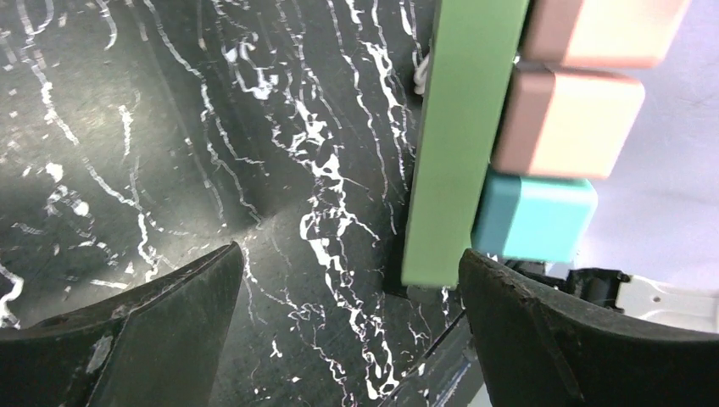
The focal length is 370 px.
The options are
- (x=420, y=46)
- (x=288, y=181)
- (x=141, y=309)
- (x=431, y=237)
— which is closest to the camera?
(x=141, y=309)

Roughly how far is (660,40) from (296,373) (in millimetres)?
299

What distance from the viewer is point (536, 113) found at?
13.7cm

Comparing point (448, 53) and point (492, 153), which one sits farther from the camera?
point (492, 153)

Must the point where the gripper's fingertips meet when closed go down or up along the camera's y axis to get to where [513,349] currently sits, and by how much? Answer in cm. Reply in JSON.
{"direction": "down", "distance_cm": 2.0}

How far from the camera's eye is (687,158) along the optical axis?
0.567m

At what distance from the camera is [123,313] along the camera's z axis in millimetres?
78

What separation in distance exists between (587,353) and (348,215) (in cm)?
26.4

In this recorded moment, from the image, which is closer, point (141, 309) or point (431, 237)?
point (141, 309)

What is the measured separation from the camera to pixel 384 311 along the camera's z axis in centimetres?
36.3

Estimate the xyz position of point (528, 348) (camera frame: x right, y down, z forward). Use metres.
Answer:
(0.043, 0.034, 0.089)

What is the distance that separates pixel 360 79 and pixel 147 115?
0.180 m

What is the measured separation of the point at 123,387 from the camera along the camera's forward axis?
2.93 inches

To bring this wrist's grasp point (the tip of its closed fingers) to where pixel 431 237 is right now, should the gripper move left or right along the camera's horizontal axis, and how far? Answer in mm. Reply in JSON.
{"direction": "right", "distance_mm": 40}

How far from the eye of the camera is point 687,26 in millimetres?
505

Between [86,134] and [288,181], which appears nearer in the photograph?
[86,134]

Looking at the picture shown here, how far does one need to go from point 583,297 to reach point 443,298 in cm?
18.9

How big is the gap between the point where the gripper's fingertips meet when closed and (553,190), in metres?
0.091

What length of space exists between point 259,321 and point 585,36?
0.831ft

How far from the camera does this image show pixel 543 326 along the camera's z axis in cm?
8.1

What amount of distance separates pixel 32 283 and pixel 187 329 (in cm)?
14.2

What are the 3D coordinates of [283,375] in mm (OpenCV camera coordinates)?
(-55, 133, 288)

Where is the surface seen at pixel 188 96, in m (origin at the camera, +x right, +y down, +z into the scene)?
(-0.103, -0.070, 0.230)

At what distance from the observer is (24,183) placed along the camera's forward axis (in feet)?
0.589

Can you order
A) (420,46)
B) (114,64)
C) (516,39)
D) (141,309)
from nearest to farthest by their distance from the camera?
(141,309)
(516,39)
(114,64)
(420,46)

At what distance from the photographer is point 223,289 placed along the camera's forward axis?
129mm

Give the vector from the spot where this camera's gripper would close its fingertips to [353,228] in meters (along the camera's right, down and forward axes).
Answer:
(0.003, 0.001, 0.180)
